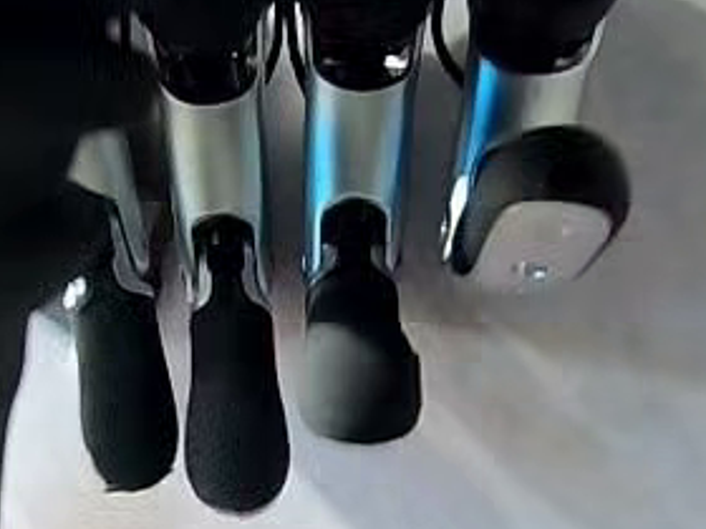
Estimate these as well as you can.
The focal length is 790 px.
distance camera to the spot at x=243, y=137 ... 13 cm
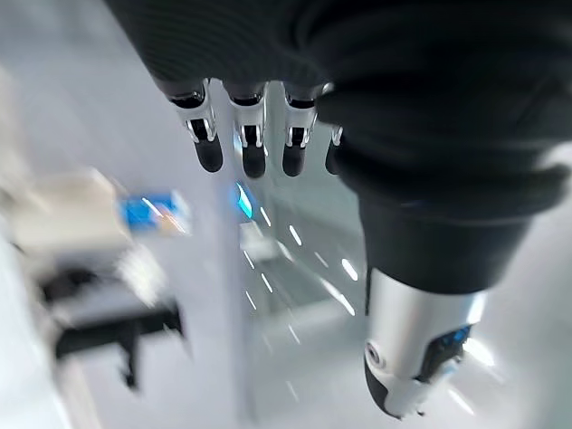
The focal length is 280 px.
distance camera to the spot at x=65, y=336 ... 36 cm
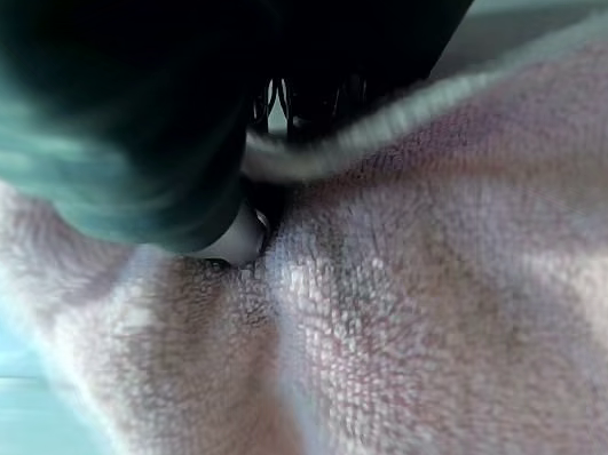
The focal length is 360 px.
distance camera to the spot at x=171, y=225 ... 8 cm
